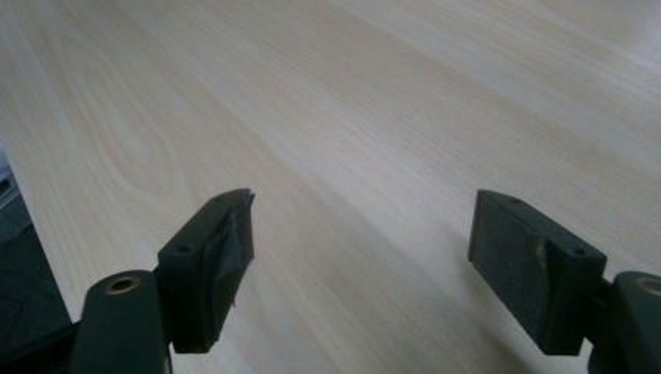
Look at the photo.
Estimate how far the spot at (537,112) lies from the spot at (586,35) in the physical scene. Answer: 0.046 m
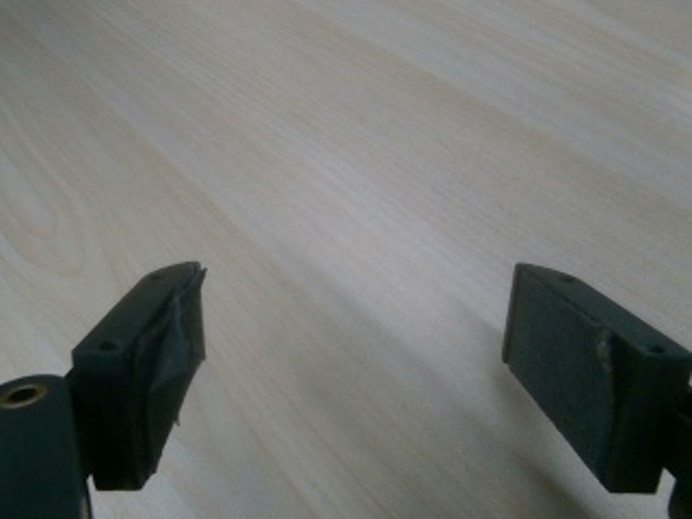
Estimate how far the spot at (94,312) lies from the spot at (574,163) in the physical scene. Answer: 0.156 m
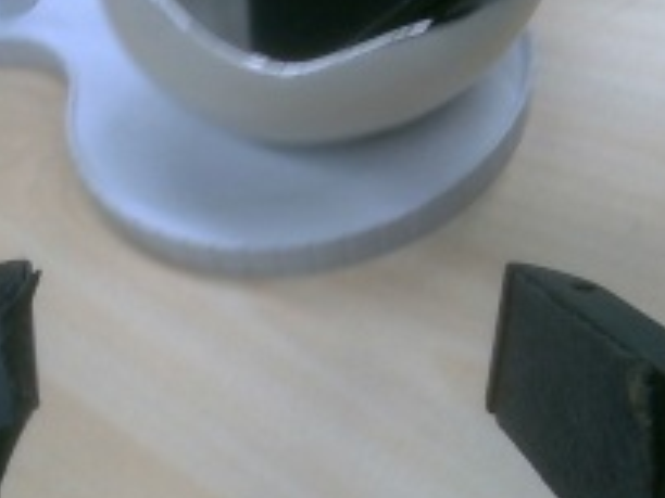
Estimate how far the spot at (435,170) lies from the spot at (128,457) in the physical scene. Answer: 0.130 m
